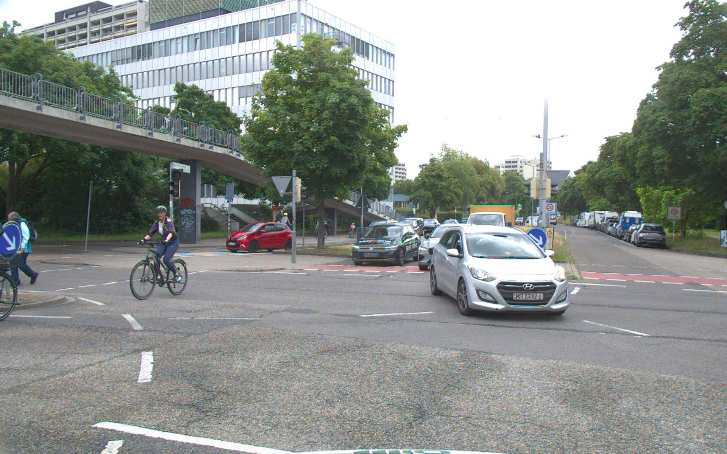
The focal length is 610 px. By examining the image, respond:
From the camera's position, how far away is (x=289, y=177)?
26083mm

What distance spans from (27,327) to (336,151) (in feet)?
59.0

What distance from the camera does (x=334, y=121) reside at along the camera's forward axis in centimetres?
2438

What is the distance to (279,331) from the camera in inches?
332

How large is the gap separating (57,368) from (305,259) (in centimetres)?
1825

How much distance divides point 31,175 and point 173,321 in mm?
40270

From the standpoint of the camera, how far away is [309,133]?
971 inches

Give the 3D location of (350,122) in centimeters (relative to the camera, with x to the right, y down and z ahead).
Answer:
(-83, -424, 2696)

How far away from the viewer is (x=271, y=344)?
7.57m

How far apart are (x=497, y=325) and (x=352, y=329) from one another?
2297mm

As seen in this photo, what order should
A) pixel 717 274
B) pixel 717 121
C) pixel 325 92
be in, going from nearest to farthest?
pixel 717 274 → pixel 325 92 → pixel 717 121

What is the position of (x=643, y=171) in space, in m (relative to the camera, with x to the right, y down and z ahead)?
(17.11, -3.07, 38.20)

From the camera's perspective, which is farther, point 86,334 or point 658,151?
point 658,151

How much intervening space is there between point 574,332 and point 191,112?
4293cm

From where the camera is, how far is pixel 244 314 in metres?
10.1

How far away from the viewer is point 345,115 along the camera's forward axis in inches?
959

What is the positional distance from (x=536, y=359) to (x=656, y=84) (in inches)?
1565

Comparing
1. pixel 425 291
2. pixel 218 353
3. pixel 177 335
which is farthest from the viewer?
pixel 425 291

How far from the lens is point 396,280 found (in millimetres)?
16252

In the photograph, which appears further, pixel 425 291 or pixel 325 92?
pixel 325 92

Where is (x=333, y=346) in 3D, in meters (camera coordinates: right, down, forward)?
(-0.43, 1.42, 7.42)

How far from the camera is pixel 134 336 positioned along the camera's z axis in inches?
316

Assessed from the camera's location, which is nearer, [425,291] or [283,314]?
[283,314]
